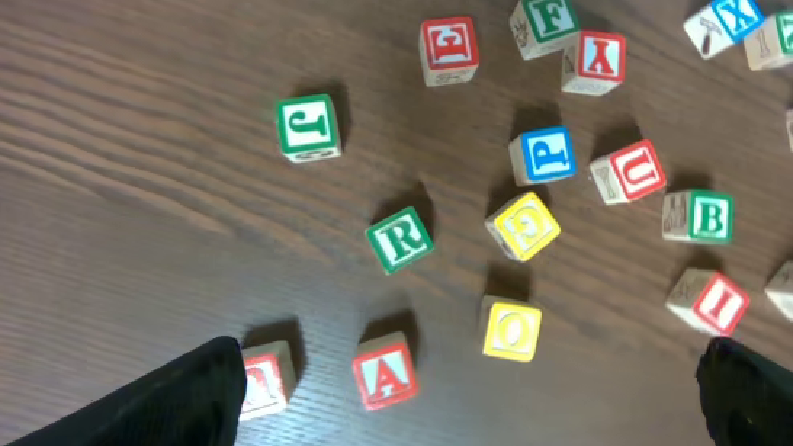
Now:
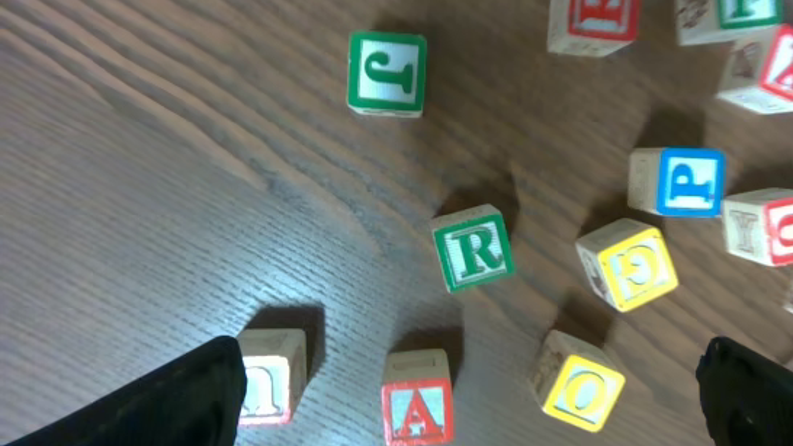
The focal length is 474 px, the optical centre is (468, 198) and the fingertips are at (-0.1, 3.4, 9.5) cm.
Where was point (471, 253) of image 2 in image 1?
[397, 241]
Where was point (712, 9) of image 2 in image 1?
[530, 30]
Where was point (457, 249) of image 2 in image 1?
[386, 241]
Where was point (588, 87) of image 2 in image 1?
[464, 105]
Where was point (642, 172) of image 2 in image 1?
[516, 156]
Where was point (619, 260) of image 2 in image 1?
[511, 222]
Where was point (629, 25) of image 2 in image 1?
[472, 53]
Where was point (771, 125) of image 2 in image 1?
[609, 102]
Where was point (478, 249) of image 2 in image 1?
[402, 237]
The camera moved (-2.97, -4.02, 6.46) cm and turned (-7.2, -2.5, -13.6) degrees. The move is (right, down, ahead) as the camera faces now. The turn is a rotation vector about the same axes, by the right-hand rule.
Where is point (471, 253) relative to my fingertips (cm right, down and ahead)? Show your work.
Match in image 1: (397, 241)
Lens distortion: small
Corrected for the turn = (397, 241) rotated by (7.2, 2.5, 13.6) degrees = (417, 166)
Disparity in y = 166 - 253 = -87 px
Pixels from centre = 166 - 198 = -32 px
Depth = (focal length * move down - pixels from centre * move ahead) / disparity = (474 * (-4.02) - (-32) * 6.46) / (-87) = (-1905.48 - (-206.72)) / (-87) = -1698.76 / (-87) = 19.5 cm
Right of the camera = (x - centre x) * depth / focal length = (471 - 468) * 19.5 / 474 = 0.1 cm
Down from the camera = (y - centre y) * depth / focal length = (253 - 198) * 19.5 / 474 = 2.3 cm
Offset = (right, down, depth) - fingertips = (0.1, 2.3, 19.5) - (-0.1, 3.4, 9.5) = (0.2, -1.1, 10.0) cm
If I closed now, would that point be between the fingertips? no
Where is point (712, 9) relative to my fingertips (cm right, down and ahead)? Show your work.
Match in image 1: (530, 30)
Lens distortion: small
Corrected for the turn = (530, 30) rotated by (7.2, 2.5, 13.6) degrees = (602, -18)
Disparity in x = 602 - 712 = -110 px
Pixels from centre = 602 - 468 = 134 px
Depth = (focal length * move right - pixels from centre * move ahead) / disparity = (474 * (-2.97) - 134 * 6.46) / (-110) = (-1407.78 - 865.64) / (-110) = -2273.42 / (-110) = 20.7 cm
Right of the camera ≈ 10.8 cm
Down from the camera ≈ -8.3 cm
Offset = (right, down, depth) - fingertips = (10.8, -8.3, 20.7) - (-0.1, 3.4, 9.5) = (10.9, -11.7, 11.2) cm
If I closed now, would that point be between the fingertips? no
